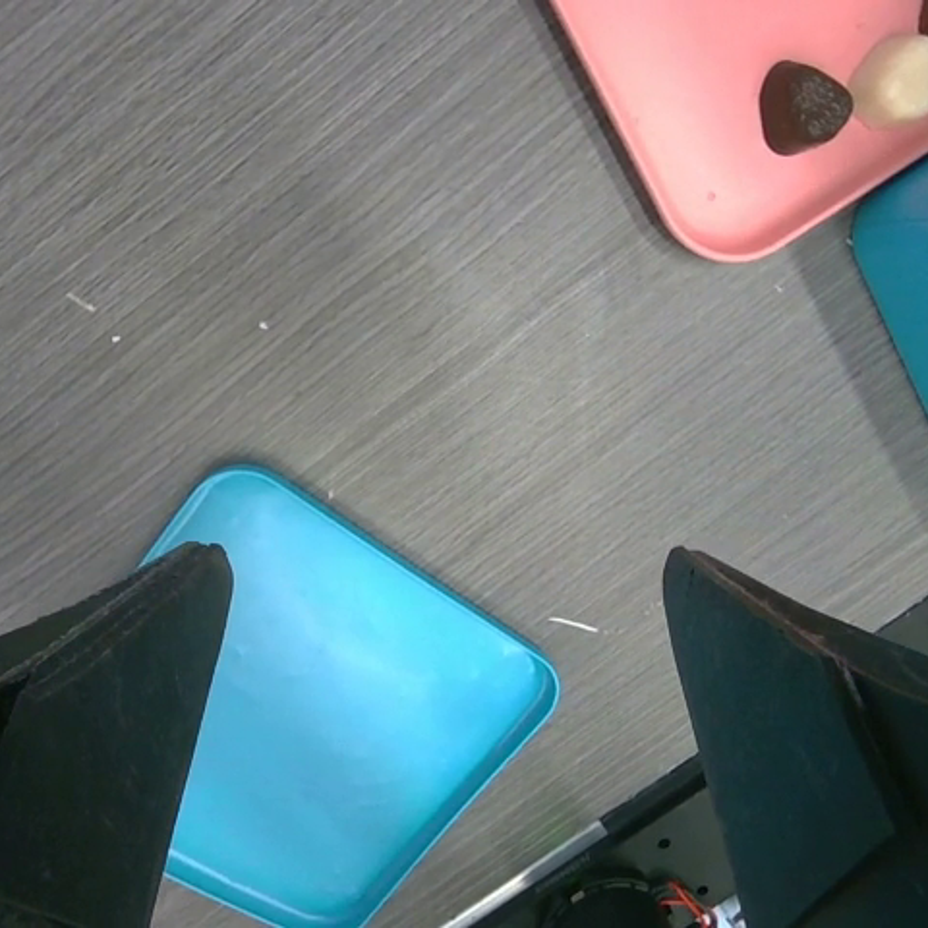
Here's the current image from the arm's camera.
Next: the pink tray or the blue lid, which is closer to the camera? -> The pink tray.
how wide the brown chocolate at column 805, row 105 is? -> 0.032 meters.
